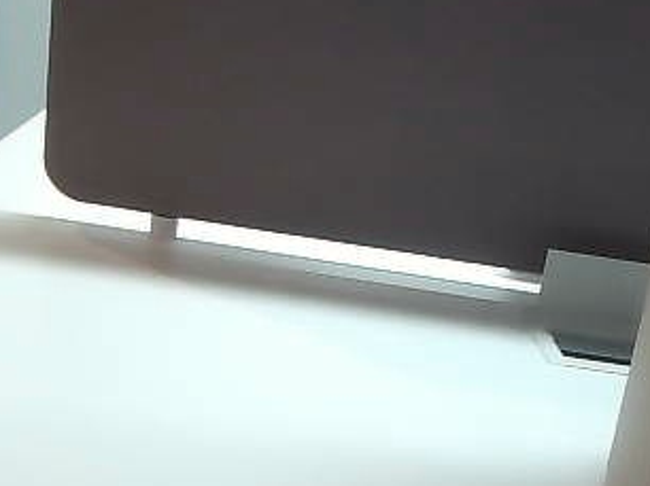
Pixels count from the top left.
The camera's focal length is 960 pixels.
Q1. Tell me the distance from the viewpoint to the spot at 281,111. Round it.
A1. ~77 cm

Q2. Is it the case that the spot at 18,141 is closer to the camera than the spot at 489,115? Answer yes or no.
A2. no

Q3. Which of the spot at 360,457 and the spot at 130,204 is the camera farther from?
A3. the spot at 130,204

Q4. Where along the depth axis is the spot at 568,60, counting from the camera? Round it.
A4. ~77 cm

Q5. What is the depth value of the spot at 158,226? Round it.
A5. ~81 cm

